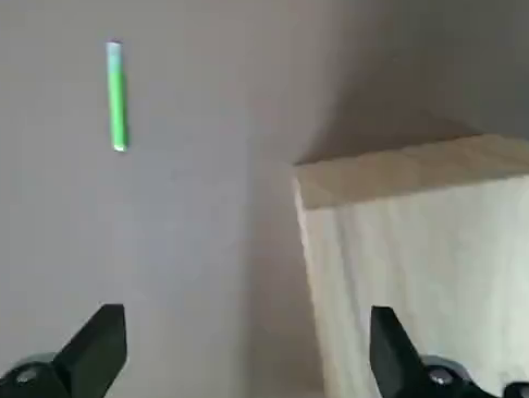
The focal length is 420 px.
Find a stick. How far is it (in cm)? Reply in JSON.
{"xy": [118, 110], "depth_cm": 53.3}
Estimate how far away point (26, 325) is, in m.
0.589
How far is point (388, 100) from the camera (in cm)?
53.2
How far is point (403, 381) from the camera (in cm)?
10.4
